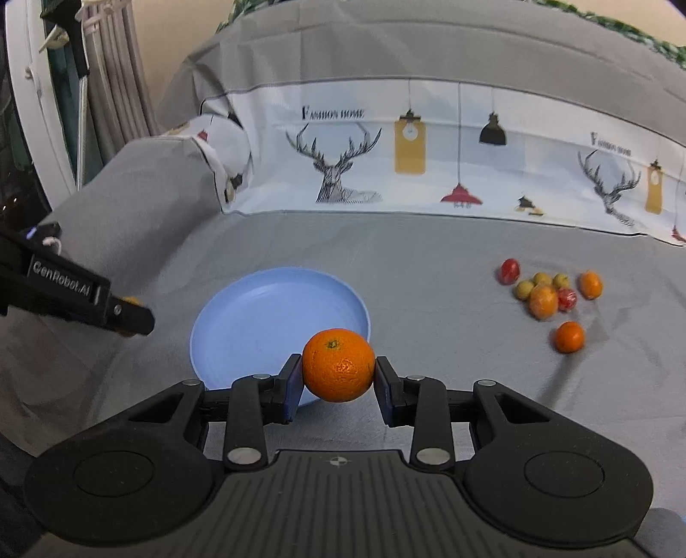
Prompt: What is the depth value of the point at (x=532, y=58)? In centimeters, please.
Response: It's about 41.9 cm away.

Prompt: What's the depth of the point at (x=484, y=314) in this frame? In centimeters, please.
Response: 35.5 cm from the camera.

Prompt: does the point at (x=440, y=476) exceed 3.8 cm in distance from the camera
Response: Yep.

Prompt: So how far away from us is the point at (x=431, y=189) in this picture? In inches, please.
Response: It's roughly 22.8 in from the lens.

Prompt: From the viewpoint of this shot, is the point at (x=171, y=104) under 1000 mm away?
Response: Yep.

